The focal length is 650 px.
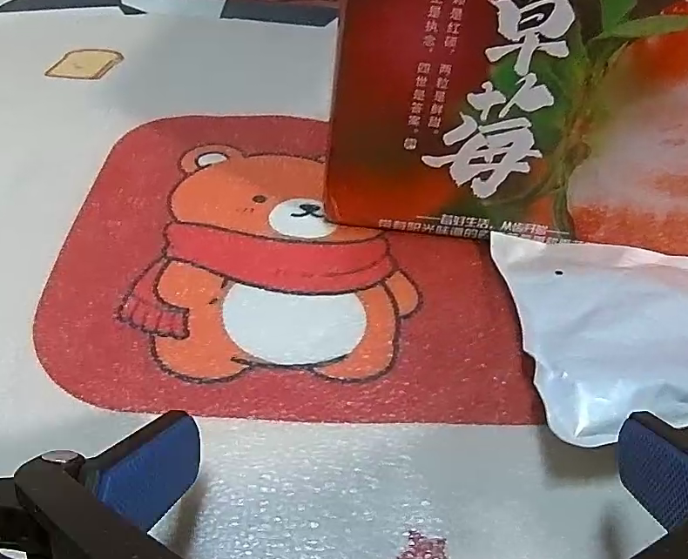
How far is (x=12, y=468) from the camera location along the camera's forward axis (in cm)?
15.0

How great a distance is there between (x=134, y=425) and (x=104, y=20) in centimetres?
33.0

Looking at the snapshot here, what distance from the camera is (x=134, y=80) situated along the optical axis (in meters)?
0.324

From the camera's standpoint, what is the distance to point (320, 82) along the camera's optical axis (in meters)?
0.338

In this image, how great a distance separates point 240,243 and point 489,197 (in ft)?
0.301

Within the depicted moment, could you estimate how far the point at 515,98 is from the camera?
0.203 m

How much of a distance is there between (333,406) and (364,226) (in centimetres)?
8.4

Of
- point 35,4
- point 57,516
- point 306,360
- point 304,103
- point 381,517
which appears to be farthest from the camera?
point 35,4

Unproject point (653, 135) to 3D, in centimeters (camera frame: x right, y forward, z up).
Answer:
(11.0, 20.7, 5.2)

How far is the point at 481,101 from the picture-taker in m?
0.204

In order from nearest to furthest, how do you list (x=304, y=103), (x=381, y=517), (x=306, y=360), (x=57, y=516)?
(x=57, y=516) → (x=381, y=517) → (x=306, y=360) → (x=304, y=103)

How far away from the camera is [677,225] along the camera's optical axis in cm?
23.1

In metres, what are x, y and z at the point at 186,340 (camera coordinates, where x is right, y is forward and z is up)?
(-0.048, 0.192, -0.018)

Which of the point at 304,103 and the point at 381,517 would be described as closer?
the point at 381,517

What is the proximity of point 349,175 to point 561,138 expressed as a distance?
76 millimetres

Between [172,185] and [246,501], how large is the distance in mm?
143

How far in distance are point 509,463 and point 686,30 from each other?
0.151 meters

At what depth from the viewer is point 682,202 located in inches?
8.79

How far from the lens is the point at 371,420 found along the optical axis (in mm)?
175

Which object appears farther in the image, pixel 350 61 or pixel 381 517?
pixel 350 61

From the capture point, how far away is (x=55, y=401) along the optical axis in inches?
6.63

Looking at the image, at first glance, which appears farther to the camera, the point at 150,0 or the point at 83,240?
the point at 150,0

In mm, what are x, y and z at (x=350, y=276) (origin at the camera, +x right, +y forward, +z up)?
(2, 220, 1)
